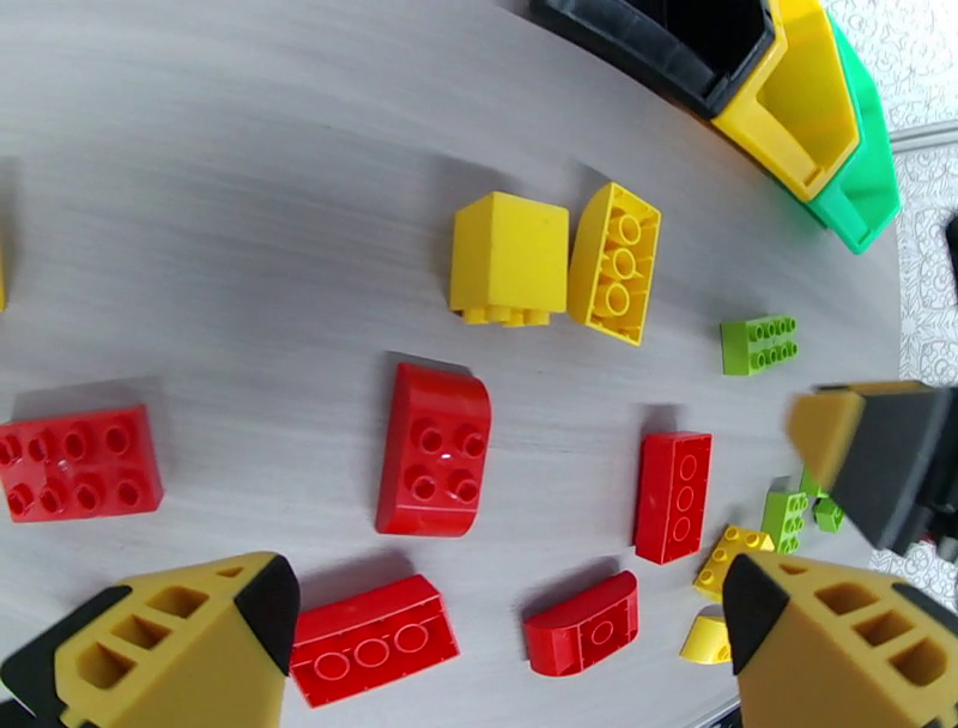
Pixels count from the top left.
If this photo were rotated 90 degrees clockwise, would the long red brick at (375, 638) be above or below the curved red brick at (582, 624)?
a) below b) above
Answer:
b) above
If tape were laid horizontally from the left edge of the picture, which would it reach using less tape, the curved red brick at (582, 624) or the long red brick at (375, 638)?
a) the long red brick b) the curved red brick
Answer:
a) the long red brick
